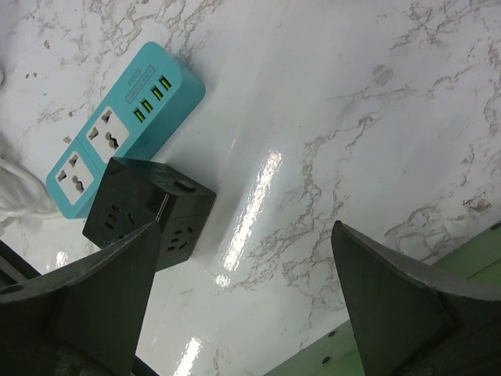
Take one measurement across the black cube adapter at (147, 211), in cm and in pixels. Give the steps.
Physical size ≈ 7.8 cm
Edges: (97, 191), (201, 233)
Size in the image = sqrt((201 - 97)^2 + (233 - 191)^2) = 112 px
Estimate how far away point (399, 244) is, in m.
0.19
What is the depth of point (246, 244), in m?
0.23
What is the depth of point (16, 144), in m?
0.33
